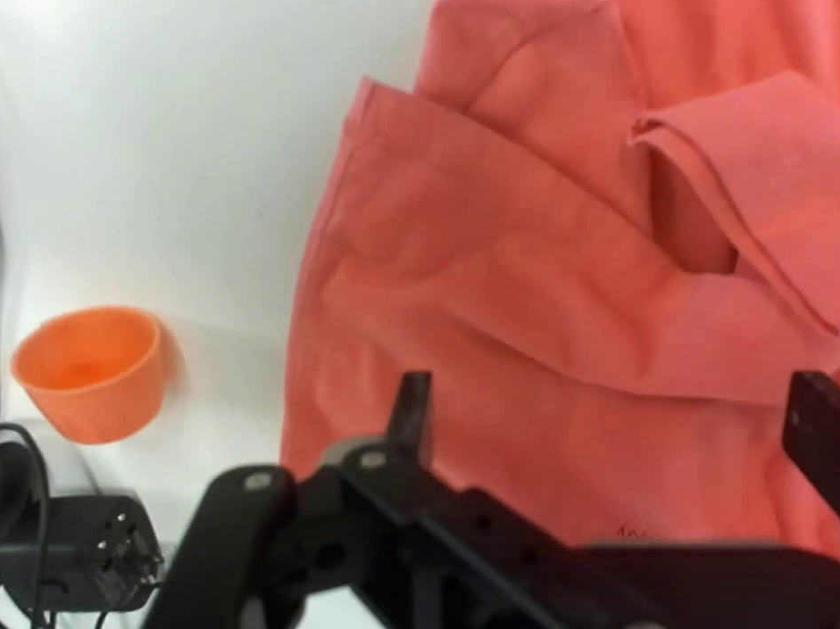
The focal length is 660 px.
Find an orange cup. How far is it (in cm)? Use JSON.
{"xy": [112, 402], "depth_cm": 28.3}
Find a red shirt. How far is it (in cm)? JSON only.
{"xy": [513, 309], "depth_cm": 23.7}
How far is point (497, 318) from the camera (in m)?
0.238
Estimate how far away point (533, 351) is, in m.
0.237
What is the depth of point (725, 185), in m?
0.189
